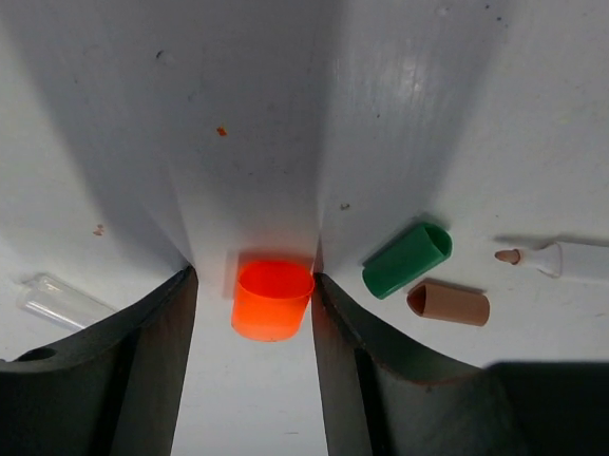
[request] To bring the green cap @ x=407, y=260 toward the orange cap @ x=271, y=298, should the gripper drag it leftward in the image?
[reply] yes
[request] Which direction, left or right as seen in the image, should the brownish-red cap @ x=450, y=303 be nudged to get it closer to the orange cap @ x=271, y=298?
[reply] left
